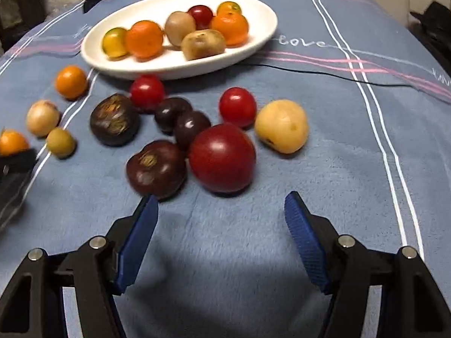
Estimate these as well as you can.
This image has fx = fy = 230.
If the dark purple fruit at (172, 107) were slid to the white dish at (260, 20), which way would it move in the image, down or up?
up
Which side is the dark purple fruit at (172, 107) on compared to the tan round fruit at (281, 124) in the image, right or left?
left
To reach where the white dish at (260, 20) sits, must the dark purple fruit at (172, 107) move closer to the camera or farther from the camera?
farther
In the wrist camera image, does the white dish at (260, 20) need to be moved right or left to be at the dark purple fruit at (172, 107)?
left
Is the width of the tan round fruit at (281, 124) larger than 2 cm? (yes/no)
yes
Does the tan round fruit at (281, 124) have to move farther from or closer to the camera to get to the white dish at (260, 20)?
farther
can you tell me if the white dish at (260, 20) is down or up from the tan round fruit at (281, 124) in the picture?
up
